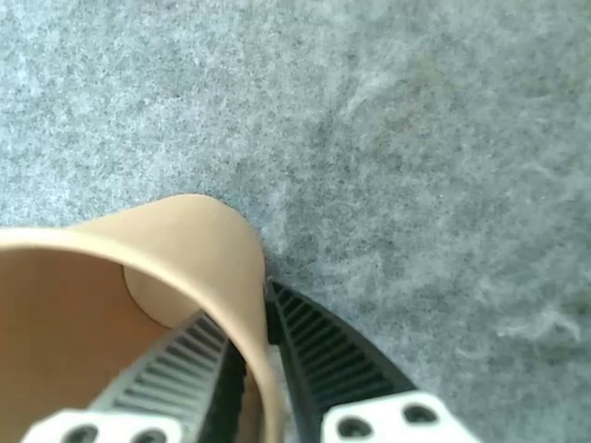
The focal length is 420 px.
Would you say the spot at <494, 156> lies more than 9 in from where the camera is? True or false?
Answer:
False.
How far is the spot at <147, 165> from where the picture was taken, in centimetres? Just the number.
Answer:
16.3
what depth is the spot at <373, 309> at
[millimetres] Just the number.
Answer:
143
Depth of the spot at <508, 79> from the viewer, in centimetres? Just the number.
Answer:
13.9
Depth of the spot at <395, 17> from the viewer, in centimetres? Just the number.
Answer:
14.7
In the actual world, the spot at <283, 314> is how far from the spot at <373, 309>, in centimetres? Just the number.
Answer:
4.6
